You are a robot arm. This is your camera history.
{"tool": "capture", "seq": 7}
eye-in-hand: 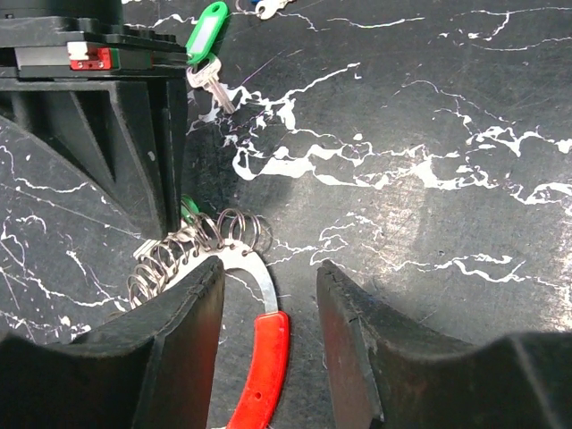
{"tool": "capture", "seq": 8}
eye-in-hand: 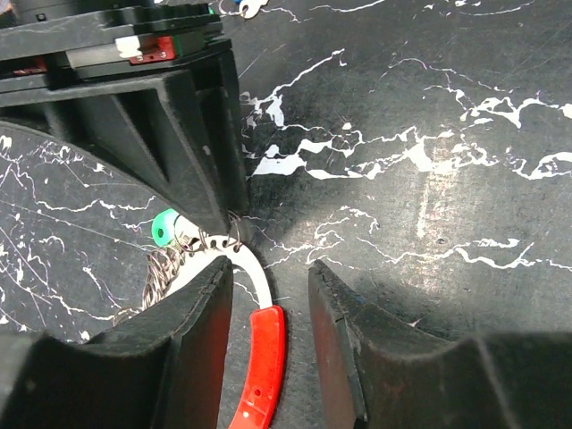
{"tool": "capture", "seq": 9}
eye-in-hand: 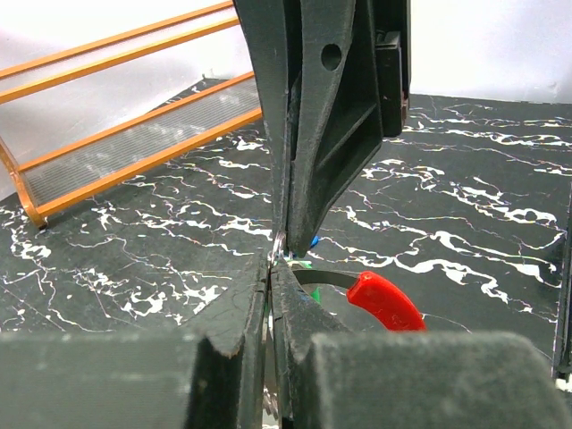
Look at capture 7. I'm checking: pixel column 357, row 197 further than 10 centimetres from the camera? yes
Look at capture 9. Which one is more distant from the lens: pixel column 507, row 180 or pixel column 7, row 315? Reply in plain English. Of pixel column 507, row 180 and pixel column 7, row 315, the camera is farther from pixel column 507, row 180.
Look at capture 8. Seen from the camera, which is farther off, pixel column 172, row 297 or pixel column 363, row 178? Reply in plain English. Looking at pixel column 172, row 297 and pixel column 363, row 178, the one further back is pixel column 363, row 178.
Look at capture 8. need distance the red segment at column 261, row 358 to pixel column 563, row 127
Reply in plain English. Straight-line distance, the red segment at column 261, row 358 to pixel column 563, row 127: 15.9 centimetres.
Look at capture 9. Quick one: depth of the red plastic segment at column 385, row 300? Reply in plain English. The red plastic segment at column 385, row 300 has a depth from the camera of 17.7 centimetres.
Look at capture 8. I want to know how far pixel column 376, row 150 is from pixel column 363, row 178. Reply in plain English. The distance of pixel column 376, row 150 from pixel column 363, row 178 is about 1.4 centimetres.
